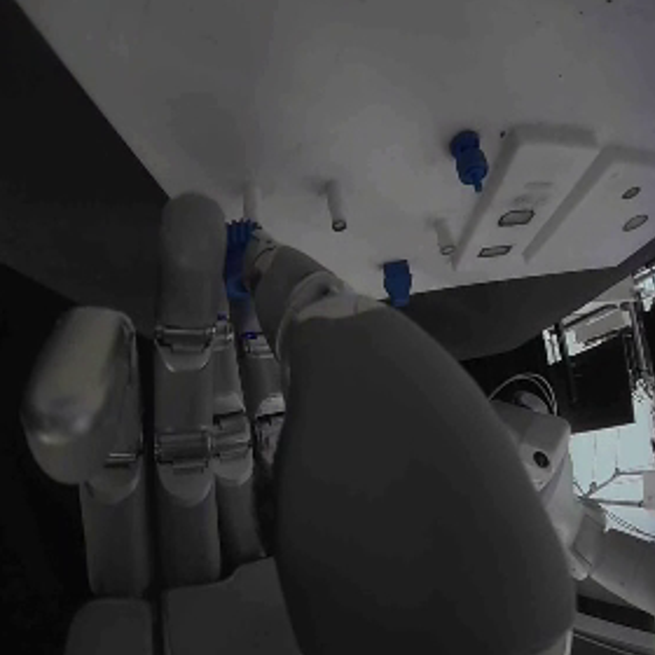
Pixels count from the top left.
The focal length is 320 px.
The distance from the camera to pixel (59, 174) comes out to 0.11 m.
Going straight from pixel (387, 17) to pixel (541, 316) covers 0.47 m.
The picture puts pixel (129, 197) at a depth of 0.13 m.
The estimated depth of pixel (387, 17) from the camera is 0.08 m.
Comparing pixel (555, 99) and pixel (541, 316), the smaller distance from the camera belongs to pixel (555, 99).
